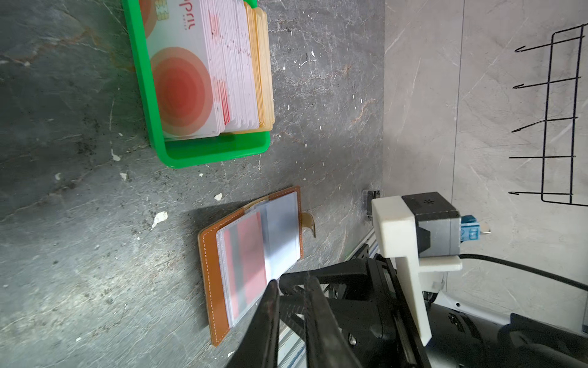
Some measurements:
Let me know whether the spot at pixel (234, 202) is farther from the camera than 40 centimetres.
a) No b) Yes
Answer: a)
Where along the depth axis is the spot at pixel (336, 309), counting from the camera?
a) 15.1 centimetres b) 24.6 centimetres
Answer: a)
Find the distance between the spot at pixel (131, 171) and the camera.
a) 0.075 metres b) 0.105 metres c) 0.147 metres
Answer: c)
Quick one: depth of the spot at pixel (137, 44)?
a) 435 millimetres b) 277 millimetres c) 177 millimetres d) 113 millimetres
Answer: d)
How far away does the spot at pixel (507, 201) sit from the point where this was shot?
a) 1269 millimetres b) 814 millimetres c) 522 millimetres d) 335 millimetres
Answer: c)
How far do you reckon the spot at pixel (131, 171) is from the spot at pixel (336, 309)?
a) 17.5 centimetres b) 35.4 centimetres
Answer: a)
